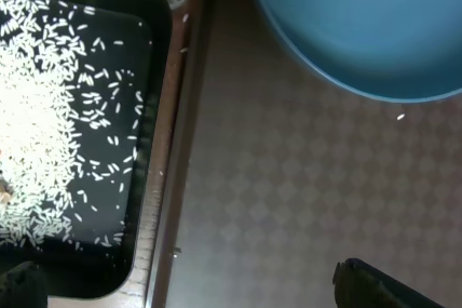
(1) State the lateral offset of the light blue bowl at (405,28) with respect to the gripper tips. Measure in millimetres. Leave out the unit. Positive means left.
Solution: -157
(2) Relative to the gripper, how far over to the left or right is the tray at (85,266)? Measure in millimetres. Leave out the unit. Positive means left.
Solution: 69
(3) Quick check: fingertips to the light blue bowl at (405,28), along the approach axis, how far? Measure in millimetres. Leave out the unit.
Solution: 195
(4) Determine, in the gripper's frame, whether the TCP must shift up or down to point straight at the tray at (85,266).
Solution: down
